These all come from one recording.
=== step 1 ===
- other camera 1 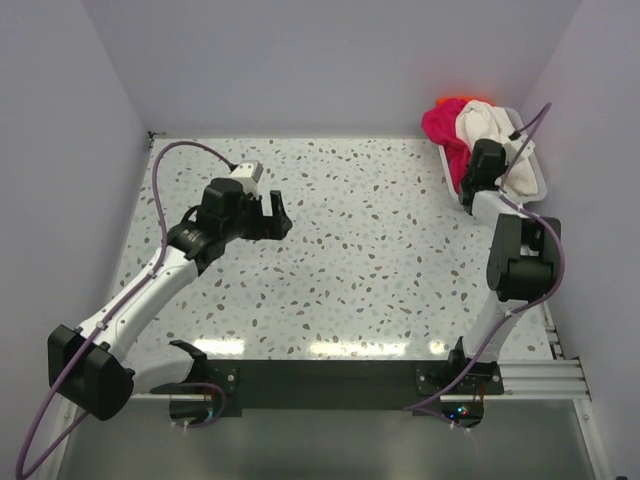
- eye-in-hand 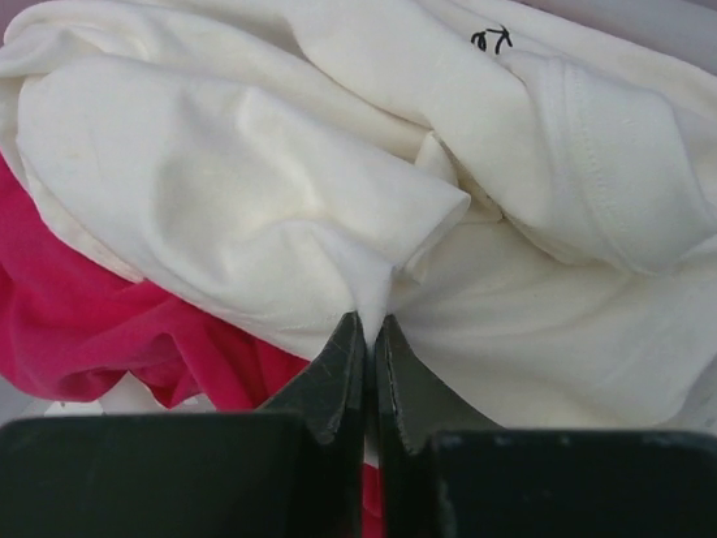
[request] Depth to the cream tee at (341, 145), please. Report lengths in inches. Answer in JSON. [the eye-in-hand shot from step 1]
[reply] {"estimate_in": 5.8}
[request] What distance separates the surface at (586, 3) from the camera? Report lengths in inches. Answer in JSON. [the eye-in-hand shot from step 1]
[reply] {"estimate_in": 8.0}
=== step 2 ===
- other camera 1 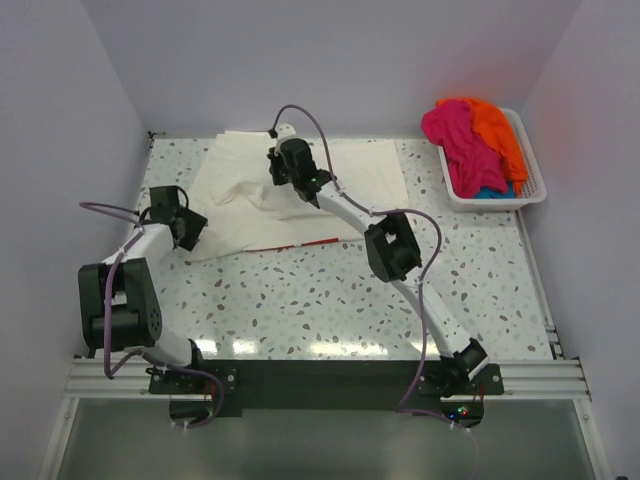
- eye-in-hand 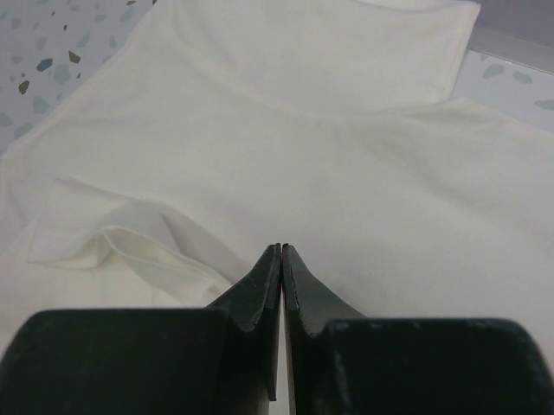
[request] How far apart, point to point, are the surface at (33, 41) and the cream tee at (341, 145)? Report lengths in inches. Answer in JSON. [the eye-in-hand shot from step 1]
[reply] {"estimate_in": 5.2}
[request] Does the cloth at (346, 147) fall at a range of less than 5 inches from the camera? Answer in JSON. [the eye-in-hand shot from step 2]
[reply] {"estimate": false}
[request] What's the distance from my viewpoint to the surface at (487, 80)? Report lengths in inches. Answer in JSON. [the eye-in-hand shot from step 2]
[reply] {"estimate_in": 8.4}
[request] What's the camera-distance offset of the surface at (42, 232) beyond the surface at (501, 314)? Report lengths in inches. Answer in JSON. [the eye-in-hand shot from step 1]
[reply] {"estimate_in": 2.3}
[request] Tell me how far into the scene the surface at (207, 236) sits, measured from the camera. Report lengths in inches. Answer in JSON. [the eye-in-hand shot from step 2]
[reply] {"estimate_in": 8.8}
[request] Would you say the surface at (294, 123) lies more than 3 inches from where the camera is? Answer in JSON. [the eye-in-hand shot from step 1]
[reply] {"estimate": true}
